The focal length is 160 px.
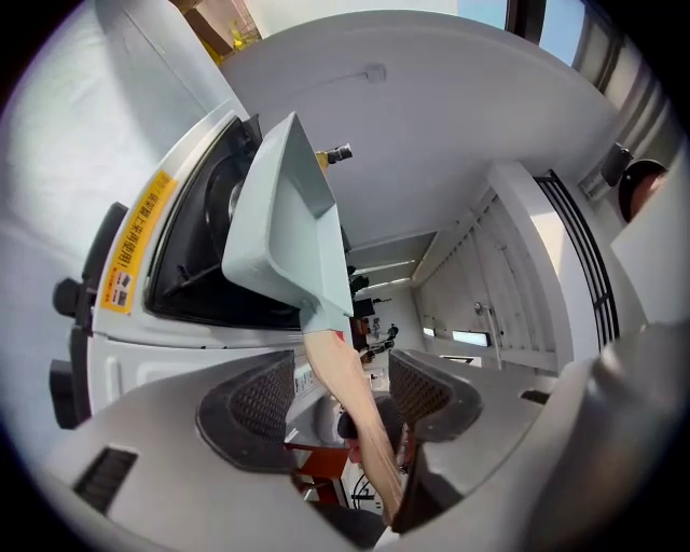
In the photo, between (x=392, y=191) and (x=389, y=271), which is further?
(x=389, y=271)

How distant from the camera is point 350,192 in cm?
143.3

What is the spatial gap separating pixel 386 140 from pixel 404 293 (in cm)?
447.1

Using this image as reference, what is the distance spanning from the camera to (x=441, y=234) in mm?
2707

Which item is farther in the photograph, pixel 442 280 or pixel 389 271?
pixel 389 271

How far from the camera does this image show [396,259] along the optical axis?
149.89 inches

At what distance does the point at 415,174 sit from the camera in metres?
1.306

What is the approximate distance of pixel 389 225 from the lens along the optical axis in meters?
2.074

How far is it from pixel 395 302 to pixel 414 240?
221.0 centimetres

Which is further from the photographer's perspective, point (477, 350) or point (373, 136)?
point (477, 350)

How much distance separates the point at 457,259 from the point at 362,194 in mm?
2536

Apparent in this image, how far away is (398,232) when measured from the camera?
88.63 inches

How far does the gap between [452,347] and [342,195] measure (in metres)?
4.323

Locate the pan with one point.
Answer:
[283,231]

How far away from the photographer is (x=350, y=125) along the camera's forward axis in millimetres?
848

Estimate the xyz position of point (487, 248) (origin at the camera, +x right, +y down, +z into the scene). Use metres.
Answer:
(2.072, -0.383, 1.904)

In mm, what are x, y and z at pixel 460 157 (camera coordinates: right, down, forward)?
(1068, -1080, 1119)

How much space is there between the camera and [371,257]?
350.7 centimetres
